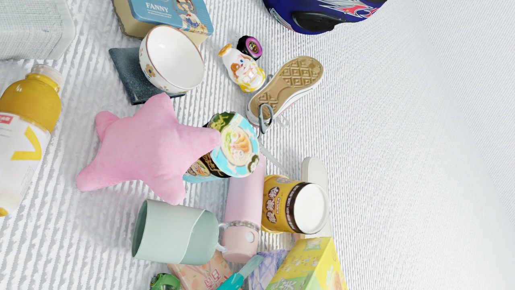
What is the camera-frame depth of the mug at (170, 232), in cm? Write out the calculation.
Edges: (134, 228), (217, 242)
Actual size parallel to the image plane ≈ 12.4 cm
Size in pixels = √((217 - 134)² + (242 - 228)²) = 84 px
Focal length ≈ 370 px
Distance = focal length · actual size / size in pixels = 370 · 12.4 / 84 = 54.6 cm
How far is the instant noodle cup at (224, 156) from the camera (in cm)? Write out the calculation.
Edges: (188, 168), (255, 168)
Actual size parallel to the image plane ≈ 11.1 cm
Size in pixels = 255 - 188 = 67 px
Distance = focal length · actual size / size in pixels = 370 · 11.1 / 67 = 61.3 cm
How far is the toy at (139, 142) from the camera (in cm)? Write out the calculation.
Edges: (76, 186), (219, 133)
Actual size parallel to the image plane ≈ 21.5 cm
Size in pixels = √((219 - 76)² + (186 - 133)²) = 153 px
Distance = focal length · actual size / size in pixels = 370 · 21.5 / 153 = 52.0 cm
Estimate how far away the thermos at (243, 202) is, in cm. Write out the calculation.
Edges: (260, 154), (249, 259)
Actual size parallel to the image plane ≈ 18.7 cm
Size in pixels = √((260 - 249)² + (259 - 154)²) = 106 px
Distance = focal length · actual size / size in pixels = 370 · 18.7 / 106 = 65.3 cm
